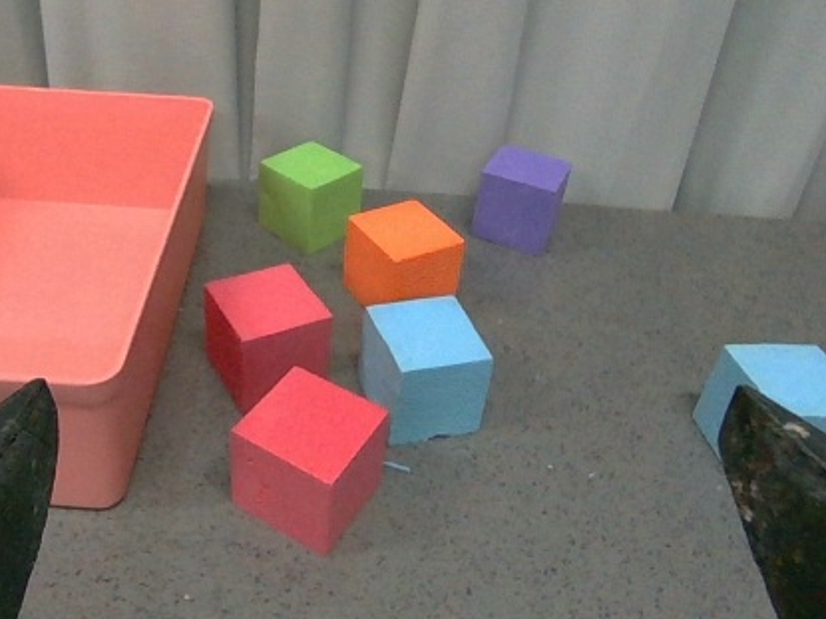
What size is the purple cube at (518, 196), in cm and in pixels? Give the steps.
Physical size ≈ 7.9 cm
Endpoints: (505, 243), (532, 152)
Size in the image = √((532 − 505)² + (243 − 152)²) = 95 px
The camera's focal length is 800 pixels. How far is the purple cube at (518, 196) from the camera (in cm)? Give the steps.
Depth = focal length × physical size ÷ size in the image = 800 × 7.9 ÷ 95 = 66.5 cm
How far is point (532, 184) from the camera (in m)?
0.63
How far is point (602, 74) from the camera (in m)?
0.67
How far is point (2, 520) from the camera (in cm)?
8.4
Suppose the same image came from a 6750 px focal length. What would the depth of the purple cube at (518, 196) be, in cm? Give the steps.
Depth = focal length × physical size ÷ size in the image = 6750 × 7.9 ÷ 95 = 561.3 cm
